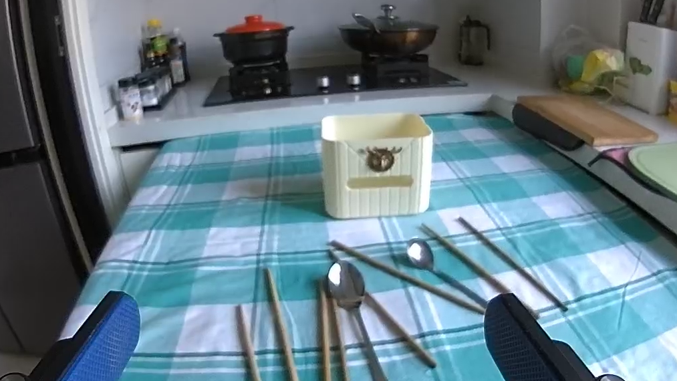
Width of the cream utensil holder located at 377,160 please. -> 0.157 m
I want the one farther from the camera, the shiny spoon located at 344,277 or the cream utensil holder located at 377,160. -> The cream utensil holder
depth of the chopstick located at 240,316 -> 0.436 m
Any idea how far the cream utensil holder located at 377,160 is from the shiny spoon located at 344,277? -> 0.187 m
